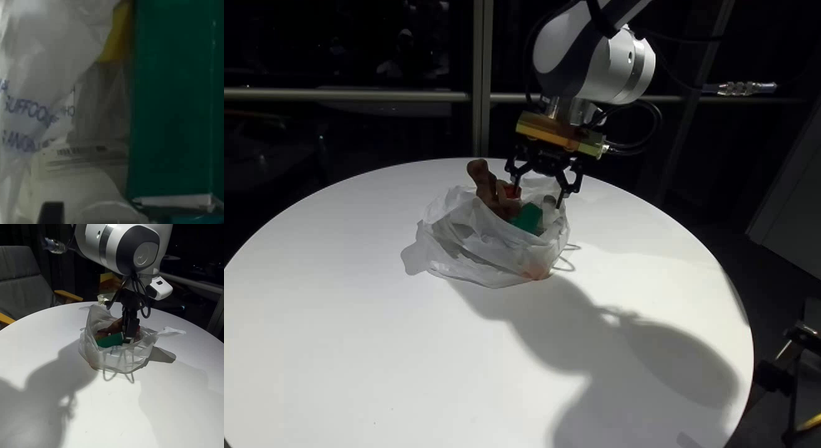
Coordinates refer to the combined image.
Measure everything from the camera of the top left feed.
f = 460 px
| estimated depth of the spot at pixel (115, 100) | 250mm |
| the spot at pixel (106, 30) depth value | 190mm |
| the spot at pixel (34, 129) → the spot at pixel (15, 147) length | 10mm |
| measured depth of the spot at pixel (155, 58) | 188mm |
